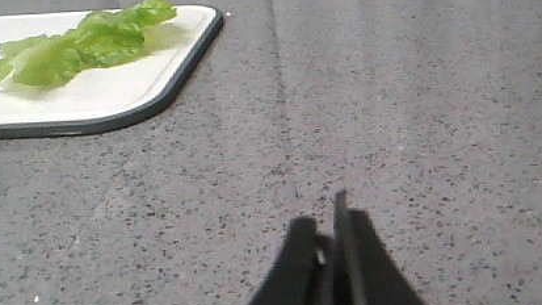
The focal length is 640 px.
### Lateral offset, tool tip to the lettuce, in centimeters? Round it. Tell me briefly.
Just about 16 cm to the left.

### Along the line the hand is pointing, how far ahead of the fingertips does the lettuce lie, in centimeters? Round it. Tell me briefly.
36 cm more.

